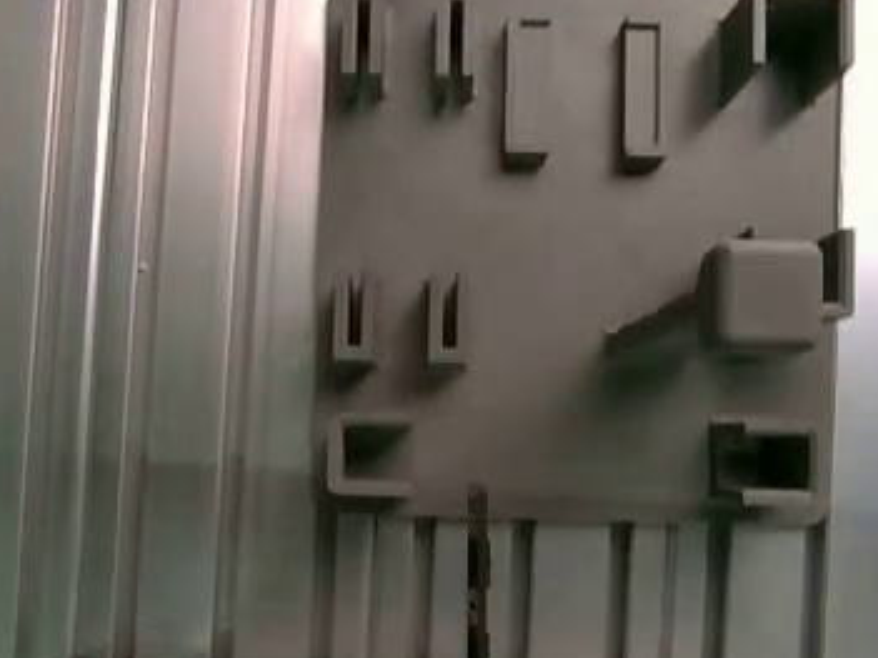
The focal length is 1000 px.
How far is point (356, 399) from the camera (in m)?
0.40
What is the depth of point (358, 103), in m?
0.40
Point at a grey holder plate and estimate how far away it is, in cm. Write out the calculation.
Pixel: (586, 251)
Opposite edges: (318, 251), (849, 251)
Apparent size = 849 - 318 = 531 px
Physical size ≈ 20.2 cm
Distance from the camera = focal length * physical size / apparent size = 1000 * 20.2 / 531 = 38.0 cm
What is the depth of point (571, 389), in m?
0.40
